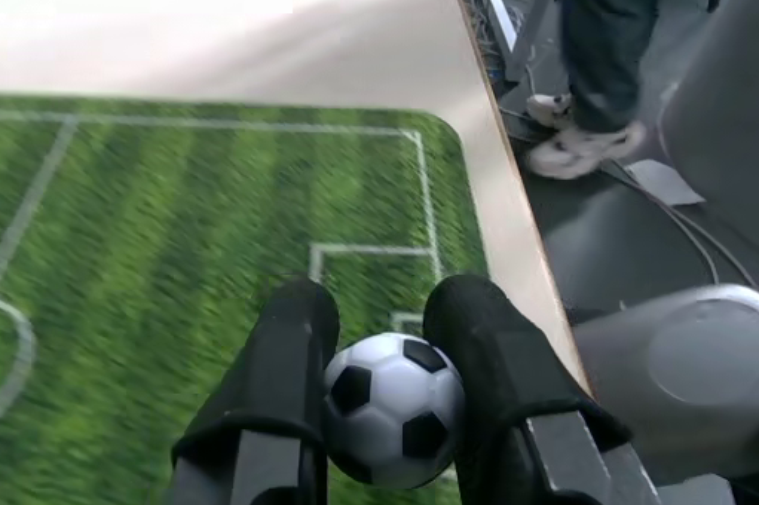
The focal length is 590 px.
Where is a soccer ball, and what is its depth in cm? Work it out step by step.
Location: (392, 406)
Edges: (395, 333), (395, 487)
Size in pixels = 487 − 333 = 154 px
Physical size ≈ 2.1 cm
Distance = focal length × physical size ÷ size in pixels = 590 × 2.1 ÷ 154 = 8.0 cm
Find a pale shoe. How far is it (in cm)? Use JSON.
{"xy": [584, 143], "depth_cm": 128.2}
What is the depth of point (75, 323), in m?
0.136
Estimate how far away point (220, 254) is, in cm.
15.0
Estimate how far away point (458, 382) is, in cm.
7.9
